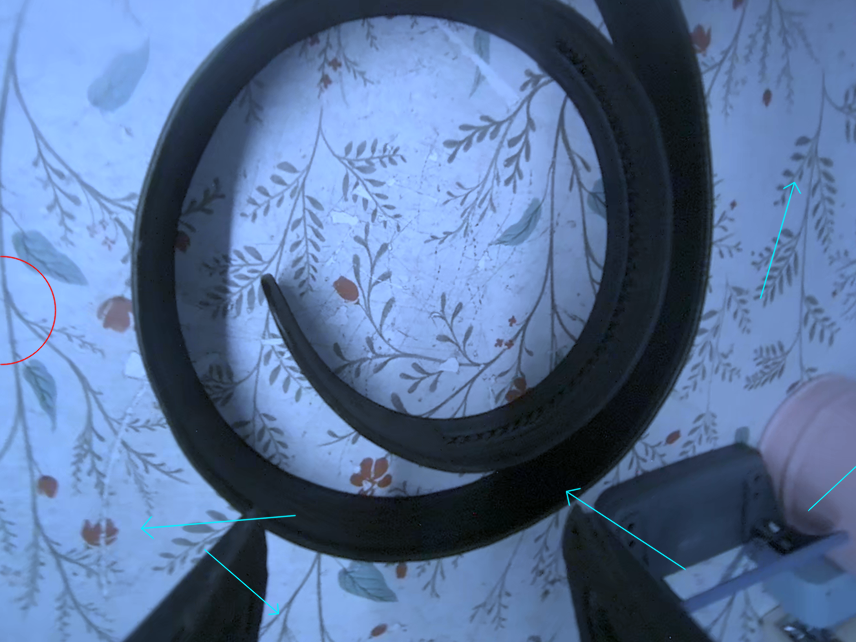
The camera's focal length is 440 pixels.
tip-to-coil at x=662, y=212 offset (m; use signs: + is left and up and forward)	-0.09, 0.04, 0.11
